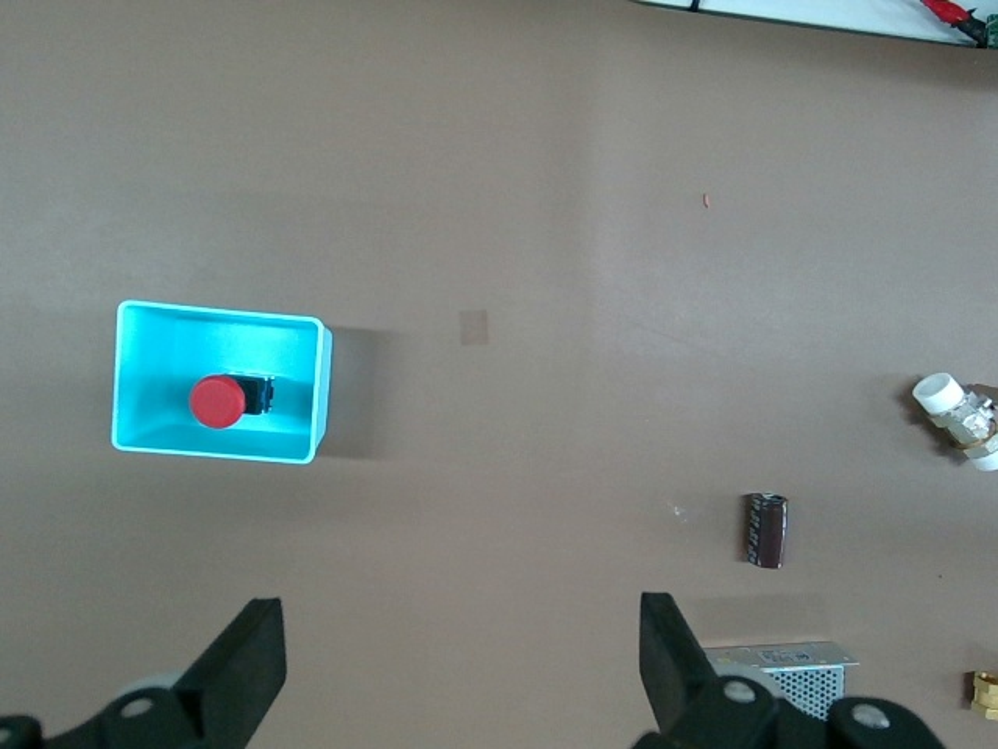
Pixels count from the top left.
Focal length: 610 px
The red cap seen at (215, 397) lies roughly 0.332 metres from the fingertips.
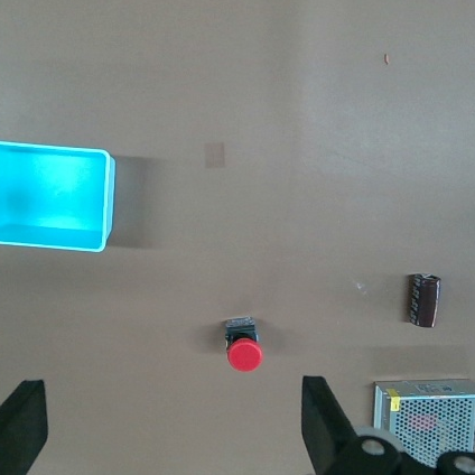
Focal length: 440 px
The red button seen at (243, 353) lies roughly 0.331 metres from the fingertips.
